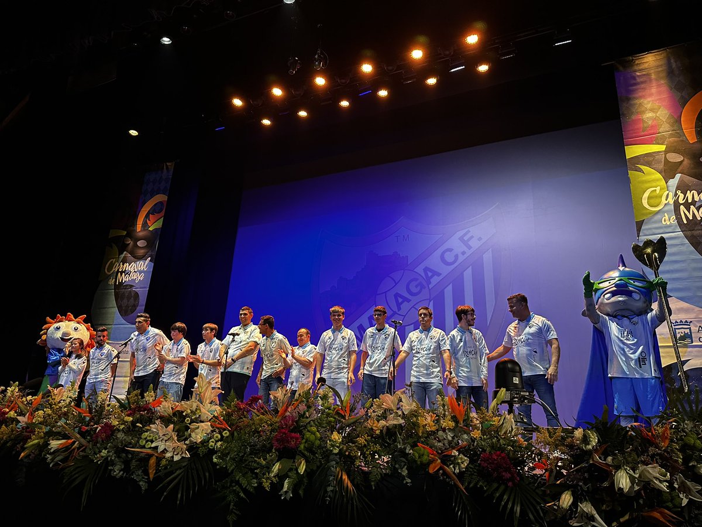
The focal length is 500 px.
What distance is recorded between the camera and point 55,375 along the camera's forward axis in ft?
26.0

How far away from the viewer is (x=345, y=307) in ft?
28.4

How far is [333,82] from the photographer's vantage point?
8172 mm

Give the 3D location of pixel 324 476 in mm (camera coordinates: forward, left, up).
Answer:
(1939, 101, -821)

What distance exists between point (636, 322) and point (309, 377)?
13.8 feet

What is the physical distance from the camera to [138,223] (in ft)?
33.0

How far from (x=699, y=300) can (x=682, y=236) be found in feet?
2.56

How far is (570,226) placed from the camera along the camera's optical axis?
7.39m

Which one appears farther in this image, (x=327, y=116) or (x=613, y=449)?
(x=327, y=116)

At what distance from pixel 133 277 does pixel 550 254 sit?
7.43 metres

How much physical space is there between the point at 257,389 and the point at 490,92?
645 cm

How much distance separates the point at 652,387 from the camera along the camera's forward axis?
511cm

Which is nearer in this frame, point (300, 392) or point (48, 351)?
point (300, 392)

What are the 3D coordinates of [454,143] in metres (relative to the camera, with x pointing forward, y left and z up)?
(8.60, -1.78, 2.05)

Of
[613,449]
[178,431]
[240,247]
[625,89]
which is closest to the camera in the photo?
[613,449]

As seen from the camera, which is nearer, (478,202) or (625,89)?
(625,89)

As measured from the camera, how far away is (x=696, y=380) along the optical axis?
5.38m

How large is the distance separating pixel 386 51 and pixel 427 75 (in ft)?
2.43

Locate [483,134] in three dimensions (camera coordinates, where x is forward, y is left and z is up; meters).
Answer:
(8.41, -2.22, 2.15)

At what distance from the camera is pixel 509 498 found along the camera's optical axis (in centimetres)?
177

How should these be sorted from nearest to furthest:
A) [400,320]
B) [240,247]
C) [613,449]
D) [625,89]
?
[613,449] < [625,89] < [400,320] < [240,247]

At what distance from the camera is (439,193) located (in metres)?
8.54

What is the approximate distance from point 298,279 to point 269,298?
0.67 meters
